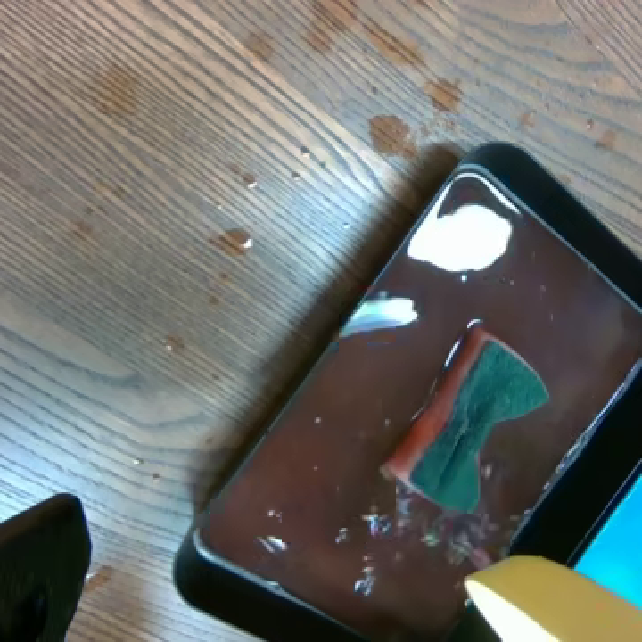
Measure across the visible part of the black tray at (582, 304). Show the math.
Actual span ≈ 18.6 cm
Edge pixels: (322, 352), (581, 545)
Span in pixels = √((581 - 322)² + (545 - 352)²) = 323 px
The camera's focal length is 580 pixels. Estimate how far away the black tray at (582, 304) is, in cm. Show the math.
Distance = focal length × actual span / span in pixels = 580 × 18.6 / 323 = 33.4 cm
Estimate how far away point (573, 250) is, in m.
0.33
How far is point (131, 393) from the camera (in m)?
0.29
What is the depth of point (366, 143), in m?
0.30
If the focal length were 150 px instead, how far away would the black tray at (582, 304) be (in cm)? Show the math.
Distance = focal length × actual span / span in pixels = 150 × 18.6 / 323 = 8.6 cm
